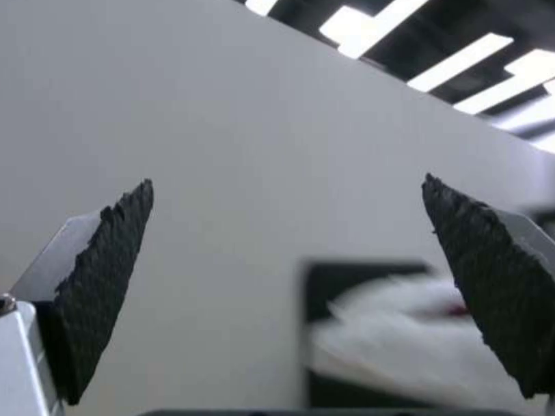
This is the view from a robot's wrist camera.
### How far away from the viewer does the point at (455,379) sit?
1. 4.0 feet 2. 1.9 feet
1. 4.0 feet

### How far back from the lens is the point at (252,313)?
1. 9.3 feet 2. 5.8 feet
2. 5.8 feet

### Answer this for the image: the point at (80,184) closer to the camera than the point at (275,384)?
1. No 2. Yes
2. Yes

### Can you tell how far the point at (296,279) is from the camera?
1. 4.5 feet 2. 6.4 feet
2. 6.4 feet

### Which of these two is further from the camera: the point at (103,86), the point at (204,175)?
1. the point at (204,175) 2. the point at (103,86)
1. the point at (204,175)

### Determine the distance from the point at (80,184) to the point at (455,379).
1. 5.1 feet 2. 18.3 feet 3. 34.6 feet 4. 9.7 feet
1. 5.1 feet

